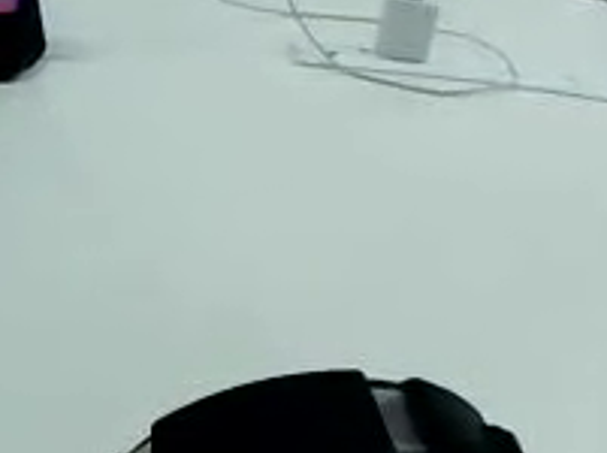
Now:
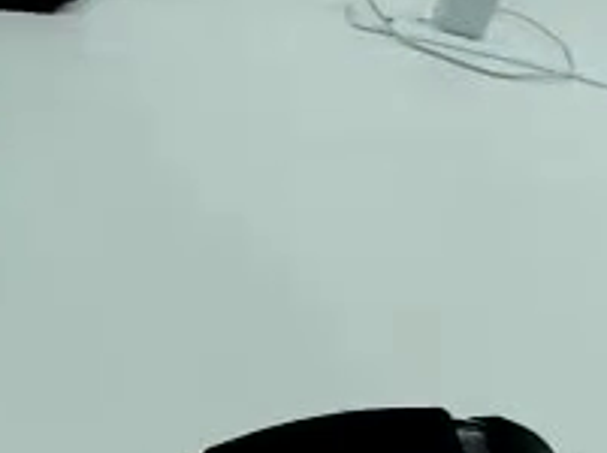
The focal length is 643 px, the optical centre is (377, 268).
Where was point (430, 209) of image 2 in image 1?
[380, 226]
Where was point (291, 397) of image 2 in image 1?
hidden
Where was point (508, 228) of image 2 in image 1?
[458, 235]
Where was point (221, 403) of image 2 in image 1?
hidden
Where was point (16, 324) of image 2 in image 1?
out of view
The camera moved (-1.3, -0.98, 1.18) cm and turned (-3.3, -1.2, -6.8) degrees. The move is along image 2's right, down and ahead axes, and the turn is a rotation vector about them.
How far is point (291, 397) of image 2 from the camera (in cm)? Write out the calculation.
Same point in image 1: hidden, so can't triangulate
Depth by eye ≈ 19.1 cm
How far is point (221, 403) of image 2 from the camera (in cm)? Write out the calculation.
Same point in image 1: hidden, so can't triangulate
Depth by eye ≈ 18.2 cm
